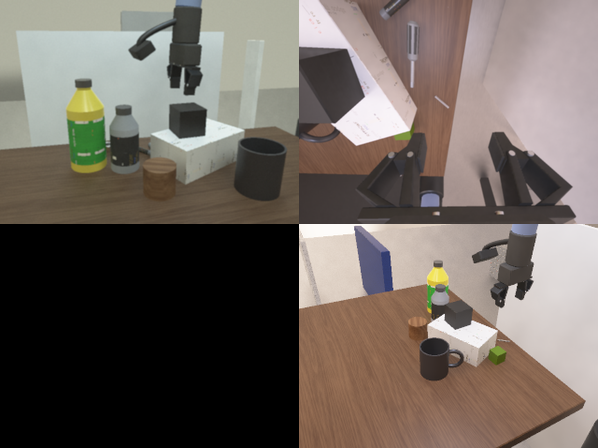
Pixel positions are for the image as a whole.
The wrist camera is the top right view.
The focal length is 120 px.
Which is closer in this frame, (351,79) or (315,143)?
(351,79)

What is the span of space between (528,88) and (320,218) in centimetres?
93.6

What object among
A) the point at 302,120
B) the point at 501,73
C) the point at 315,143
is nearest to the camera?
the point at 302,120

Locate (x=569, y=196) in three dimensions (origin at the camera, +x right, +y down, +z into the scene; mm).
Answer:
(346, 242, 356)

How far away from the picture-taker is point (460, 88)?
1.152 m

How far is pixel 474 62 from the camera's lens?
1.024m

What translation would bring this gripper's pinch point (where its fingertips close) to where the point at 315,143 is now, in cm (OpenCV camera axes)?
(-31.8, 4.3, 15.8)

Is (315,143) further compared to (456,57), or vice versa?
(315,143)

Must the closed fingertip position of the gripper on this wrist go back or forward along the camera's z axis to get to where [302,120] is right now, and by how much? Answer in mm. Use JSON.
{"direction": "back", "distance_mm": 22}

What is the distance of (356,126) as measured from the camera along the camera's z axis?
18.1 centimetres

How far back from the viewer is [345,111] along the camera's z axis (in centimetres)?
12.2

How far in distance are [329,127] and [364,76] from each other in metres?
0.211

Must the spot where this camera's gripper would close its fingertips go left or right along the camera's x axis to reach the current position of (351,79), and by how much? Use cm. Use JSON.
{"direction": "left", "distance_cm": 11.1}

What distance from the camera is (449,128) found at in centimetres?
27.4

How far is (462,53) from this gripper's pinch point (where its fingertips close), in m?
0.133

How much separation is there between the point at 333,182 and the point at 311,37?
0.656 metres

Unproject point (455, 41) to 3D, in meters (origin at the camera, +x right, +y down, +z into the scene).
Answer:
(0.010, -0.102, 0.179)

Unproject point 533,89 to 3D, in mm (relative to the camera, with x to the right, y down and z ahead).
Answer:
(355, -94, 517)

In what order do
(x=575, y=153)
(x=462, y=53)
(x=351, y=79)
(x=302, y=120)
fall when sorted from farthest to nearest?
(x=575, y=153) > (x=462, y=53) > (x=351, y=79) > (x=302, y=120)

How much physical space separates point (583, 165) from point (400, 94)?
18.95 inches

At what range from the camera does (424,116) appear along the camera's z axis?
9.97 inches

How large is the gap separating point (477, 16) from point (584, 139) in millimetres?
910

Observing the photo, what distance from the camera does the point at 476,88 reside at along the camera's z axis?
3.787 feet

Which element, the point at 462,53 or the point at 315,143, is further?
the point at 315,143

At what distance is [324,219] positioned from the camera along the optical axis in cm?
42.8

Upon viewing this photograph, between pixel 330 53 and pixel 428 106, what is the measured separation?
0.152m

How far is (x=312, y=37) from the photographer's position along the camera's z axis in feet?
0.388
